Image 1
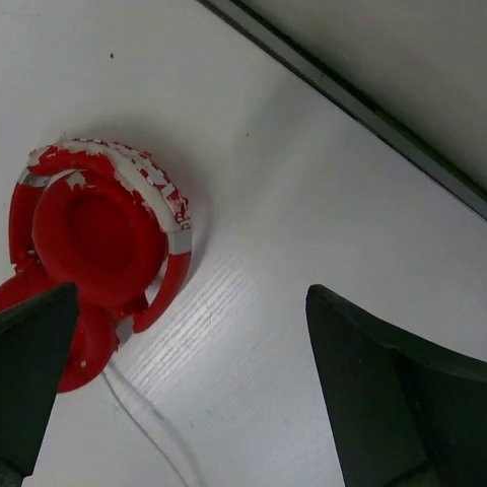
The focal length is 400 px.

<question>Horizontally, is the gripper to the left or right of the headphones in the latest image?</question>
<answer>Right</answer>
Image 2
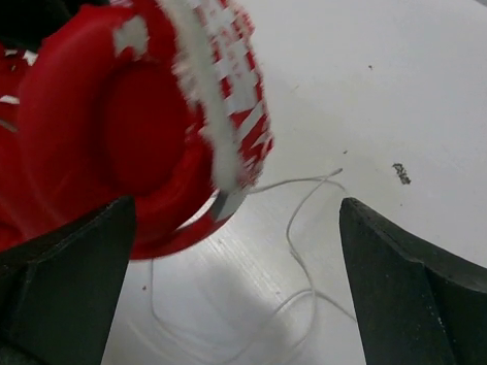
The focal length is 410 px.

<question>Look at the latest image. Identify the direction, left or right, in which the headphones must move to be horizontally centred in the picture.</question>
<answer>Right</answer>
